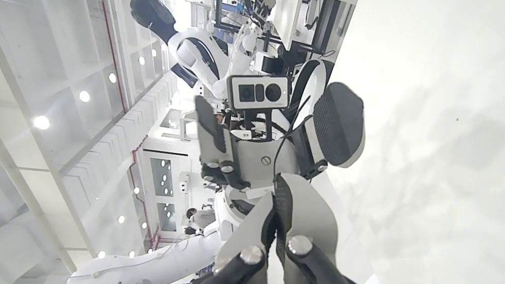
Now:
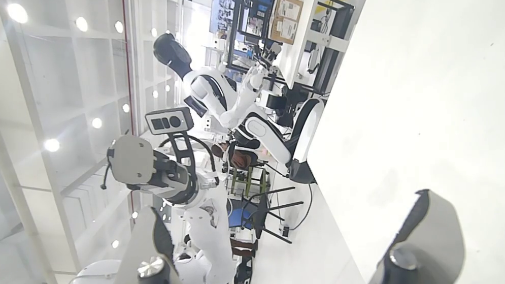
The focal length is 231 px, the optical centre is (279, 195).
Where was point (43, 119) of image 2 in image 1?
[27, 95]
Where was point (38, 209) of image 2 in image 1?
[39, 190]
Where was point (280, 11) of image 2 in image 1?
out of view
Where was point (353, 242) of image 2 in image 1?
[364, 241]
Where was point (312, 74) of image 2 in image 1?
[310, 30]
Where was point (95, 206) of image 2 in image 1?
[96, 183]
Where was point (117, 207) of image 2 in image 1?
[118, 183]
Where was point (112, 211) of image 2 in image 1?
[113, 187]
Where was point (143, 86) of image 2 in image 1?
[128, 52]
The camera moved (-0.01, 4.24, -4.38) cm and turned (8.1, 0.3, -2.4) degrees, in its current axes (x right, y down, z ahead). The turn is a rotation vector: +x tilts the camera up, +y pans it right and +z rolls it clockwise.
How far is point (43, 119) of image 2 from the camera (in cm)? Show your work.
Match in image 1: (27, 95)
Lens distortion: too large to triangulate
Depth by eye ~ 372.4 cm
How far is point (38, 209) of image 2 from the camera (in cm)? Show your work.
Match in image 1: (39, 190)
Lens distortion: too large to triangulate
Depth by eye ~ 395.7 cm
